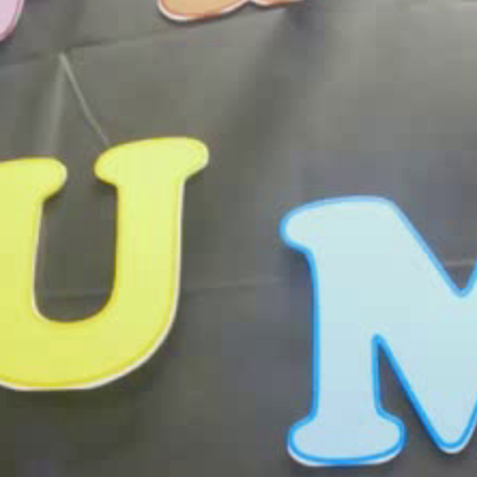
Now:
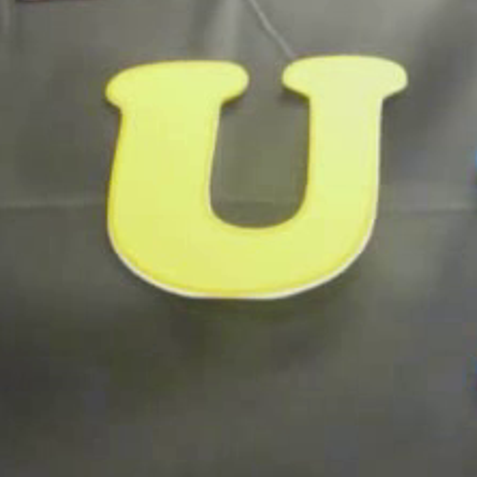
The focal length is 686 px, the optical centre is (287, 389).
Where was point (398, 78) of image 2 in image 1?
[200, 156]
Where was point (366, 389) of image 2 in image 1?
[178, 464]
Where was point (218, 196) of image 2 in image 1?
[41, 293]
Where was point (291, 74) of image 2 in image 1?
[102, 164]
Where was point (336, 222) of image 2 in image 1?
[142, 310]
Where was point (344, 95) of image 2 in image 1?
[148, 181]
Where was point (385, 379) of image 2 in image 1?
[195, 453]
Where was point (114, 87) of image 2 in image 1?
out of view
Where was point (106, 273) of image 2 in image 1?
out of view
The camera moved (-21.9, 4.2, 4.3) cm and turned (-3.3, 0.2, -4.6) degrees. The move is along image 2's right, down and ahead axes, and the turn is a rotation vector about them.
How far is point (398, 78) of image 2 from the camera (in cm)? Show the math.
In image 1: (200, 156)
Lens distortion: too large to triangulate
Depth by eye ≈ 77.4 cm
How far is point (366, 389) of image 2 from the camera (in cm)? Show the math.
In image 1: (178, 464)
Lens distortion: too large to triangulate
Depth by eye ≈ 73.9 cm
